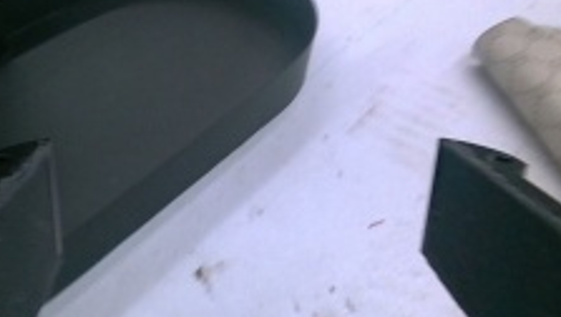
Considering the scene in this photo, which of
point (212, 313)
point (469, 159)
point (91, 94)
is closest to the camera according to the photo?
point (469, 159)

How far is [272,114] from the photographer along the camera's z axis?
27.8 cm

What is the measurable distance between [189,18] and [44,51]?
91mm

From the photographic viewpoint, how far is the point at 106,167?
0.24m

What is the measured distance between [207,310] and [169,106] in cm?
11.5

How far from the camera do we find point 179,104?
27.8cm

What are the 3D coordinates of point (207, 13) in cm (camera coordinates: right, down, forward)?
(-4.6, -9.0, 33.9)

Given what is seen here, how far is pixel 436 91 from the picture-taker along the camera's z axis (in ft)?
1.05

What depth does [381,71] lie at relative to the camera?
32.5 cm

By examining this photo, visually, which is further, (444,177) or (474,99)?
(474,99)

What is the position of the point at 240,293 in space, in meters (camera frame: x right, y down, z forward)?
(-0.016, 0.052, 0.210)

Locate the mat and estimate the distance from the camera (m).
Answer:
(139, 81), 0.285 m

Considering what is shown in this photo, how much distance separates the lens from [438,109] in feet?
1.01

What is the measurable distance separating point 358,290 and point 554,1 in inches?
11.94

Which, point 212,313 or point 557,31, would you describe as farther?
point 557,31

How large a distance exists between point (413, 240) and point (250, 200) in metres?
0.07

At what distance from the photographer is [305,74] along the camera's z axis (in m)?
0.30

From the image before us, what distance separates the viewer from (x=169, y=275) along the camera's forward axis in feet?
0.69
